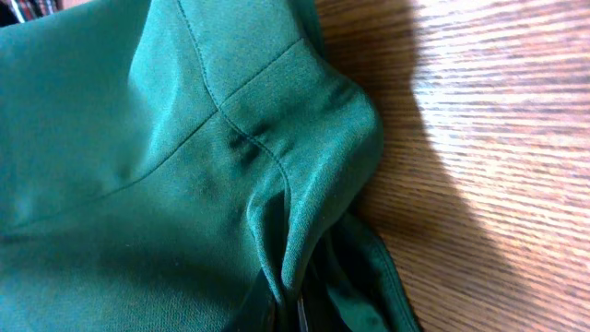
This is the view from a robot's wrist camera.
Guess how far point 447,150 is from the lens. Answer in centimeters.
Around 8.8cm.
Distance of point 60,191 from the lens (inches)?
Approximately 5.8in.
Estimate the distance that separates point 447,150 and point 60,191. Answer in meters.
~0.174m
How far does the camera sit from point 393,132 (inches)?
Estimated at 3.9in.
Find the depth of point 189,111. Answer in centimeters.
That's 11.7cm.
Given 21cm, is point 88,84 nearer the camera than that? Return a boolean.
true
